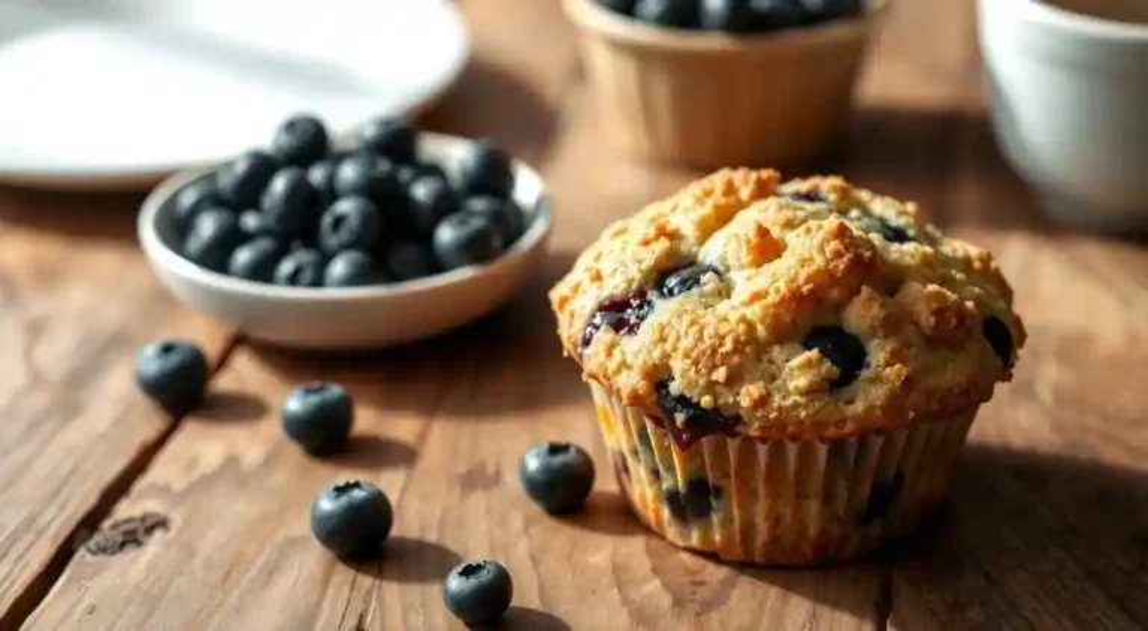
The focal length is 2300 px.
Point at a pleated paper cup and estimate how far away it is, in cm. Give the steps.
Location: (779, 486)
Edges: (621, 480), (943, 492)
Size in pixels = sqrt((943 - 621)^2 + (492 - 480)^2) = 322 px
Physical size: about 5.9 cm
Depth = focal length * physical size / size in pixels = 2300 * 5.9 / 322 = 42.1 cm
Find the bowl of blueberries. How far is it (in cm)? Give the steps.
Location: (350, 235)
Edges: (141, 244), (550, 223)
Size in pixels = sqrt((550 - 141)^2 + (244 - 223)^2) = 410 px
Physical size: about 9.1 cm
Depth = focal length * physical size / size in pixels = 2300 * 9.1 / 410 = 51.0 cm
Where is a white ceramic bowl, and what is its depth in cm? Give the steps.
Location: (350, 304)
Edges: (168, 286), (535, 265)
Size in pixels = sqrt((535 - 168)^2 + (286 - 265)^2) = 368 px
Physical size: about 7.9 cm
Depth = focal length * physical size / size in pixels = 2300 * 7.9 / 368 = 49.4 cm
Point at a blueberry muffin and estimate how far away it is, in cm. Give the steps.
Location: (784, 362)
Edges: (564, 344), (1008, 376)
Size in pixels = sqrt((1008 - 564)^2 + (376 - 344)^2) = 445 px
Physical size: about 8.1 cm
Depth = focal length * physical size / size in pixels = 2300 * 8.1 / 445 = 41.9 cm
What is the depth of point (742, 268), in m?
0.428
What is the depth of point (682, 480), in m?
0.425
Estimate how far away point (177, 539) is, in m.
0.438
